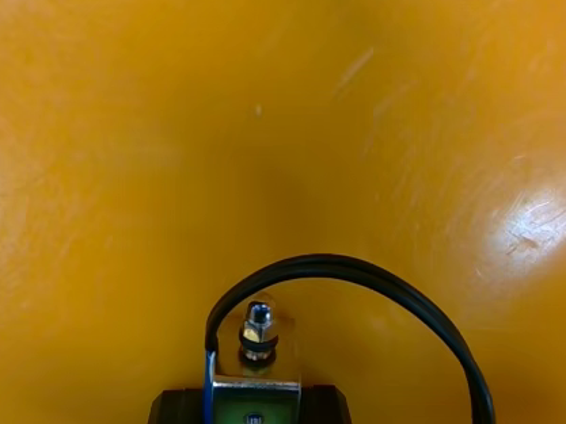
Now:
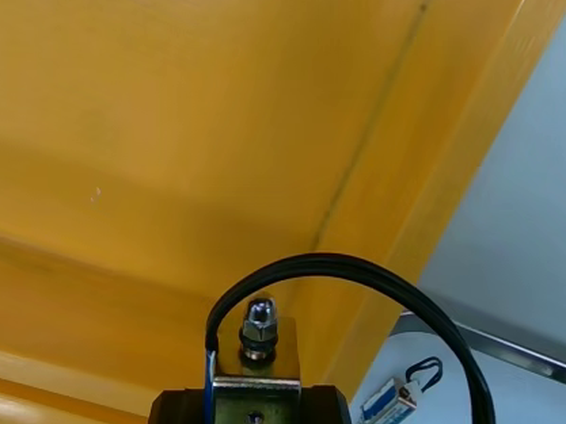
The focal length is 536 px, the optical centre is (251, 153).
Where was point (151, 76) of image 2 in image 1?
[131, 375]
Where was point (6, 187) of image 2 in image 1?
out of view
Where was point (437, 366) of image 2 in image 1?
out of view
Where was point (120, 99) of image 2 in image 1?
[39, 400]
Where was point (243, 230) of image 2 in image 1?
out of view
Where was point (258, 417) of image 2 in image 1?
moved
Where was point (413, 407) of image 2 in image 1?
out of view
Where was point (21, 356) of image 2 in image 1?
out of view
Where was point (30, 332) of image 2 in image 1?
out of view
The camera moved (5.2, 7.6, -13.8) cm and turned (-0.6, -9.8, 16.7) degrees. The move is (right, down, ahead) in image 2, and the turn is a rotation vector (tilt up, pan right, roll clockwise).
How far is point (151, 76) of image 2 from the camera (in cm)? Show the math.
In image 1: (131, 375)
Lens distortion: small
Corrected for the turn = (131, 375) rotated by (0.6, 9.8, -16.7) degrees = (290, 377)
Disparity in y = 377 - 76 = 301 px
Pixels from centre = 377 - 153 = 224 px
Depth = (focal length * move down - pixels from centre * move ahead) / disparity = (536 * 7.6 - 224 * (-13.8)) / 301 = (4073.6 - (-3091.2)) / 301 = 7164.8 / 301 = 23.8 cm
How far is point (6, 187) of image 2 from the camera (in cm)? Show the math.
In image 1: out of view, so can't triangulate
Depth by eye ≈ 25.6 cm
